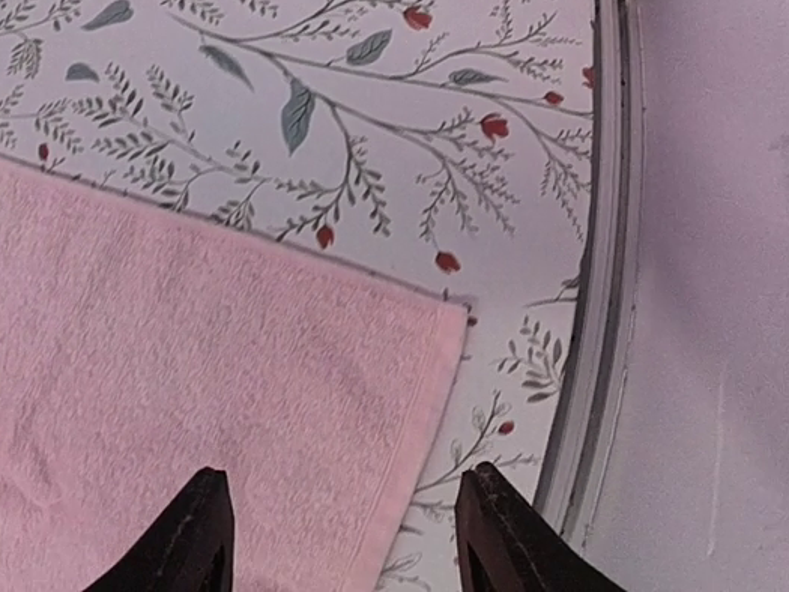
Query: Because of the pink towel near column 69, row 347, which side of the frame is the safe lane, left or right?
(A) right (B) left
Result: (A) right
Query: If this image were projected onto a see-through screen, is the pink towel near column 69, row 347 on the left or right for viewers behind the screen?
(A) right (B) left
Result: (A) right
